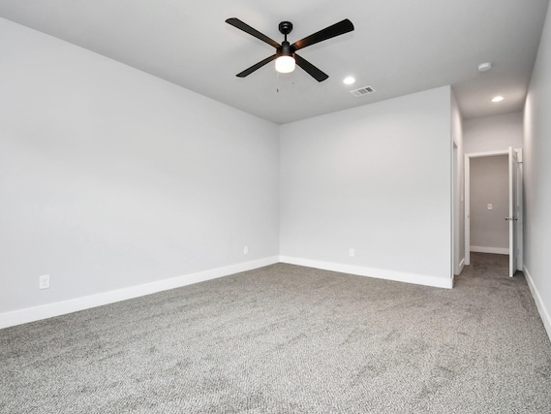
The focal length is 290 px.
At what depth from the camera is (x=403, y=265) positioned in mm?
4342

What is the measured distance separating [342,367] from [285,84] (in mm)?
3402

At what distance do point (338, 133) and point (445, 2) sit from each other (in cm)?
271

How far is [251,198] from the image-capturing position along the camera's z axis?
5.16 metres

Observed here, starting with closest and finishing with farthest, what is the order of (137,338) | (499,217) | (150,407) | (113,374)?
(150,407)
(113,374)
(137,338)
(499,217)

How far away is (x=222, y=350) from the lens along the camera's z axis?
2213mm

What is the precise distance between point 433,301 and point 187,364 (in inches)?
112

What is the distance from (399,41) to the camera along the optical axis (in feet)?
9.60

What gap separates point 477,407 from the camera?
1.60m

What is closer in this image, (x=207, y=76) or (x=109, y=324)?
(x=109, y=324)

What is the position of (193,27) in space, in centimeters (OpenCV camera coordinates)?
(-78, -170, 269)

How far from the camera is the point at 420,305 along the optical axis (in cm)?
324

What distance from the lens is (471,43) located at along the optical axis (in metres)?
2.95

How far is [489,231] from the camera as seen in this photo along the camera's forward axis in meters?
6.93

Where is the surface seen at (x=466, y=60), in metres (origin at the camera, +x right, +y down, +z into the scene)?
(2.17, -1.66, 3.31)

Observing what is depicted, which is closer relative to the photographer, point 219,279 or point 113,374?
point 113,374

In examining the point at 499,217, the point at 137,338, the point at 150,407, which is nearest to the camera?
the point at 150,407

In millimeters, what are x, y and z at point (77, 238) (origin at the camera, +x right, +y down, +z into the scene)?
(-2097, 330, 2984)

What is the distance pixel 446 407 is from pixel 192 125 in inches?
160

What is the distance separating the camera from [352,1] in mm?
2352

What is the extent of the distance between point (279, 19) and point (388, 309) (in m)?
3.08

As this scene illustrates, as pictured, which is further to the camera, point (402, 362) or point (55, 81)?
point (55, 81)

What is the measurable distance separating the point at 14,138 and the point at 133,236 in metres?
1.49
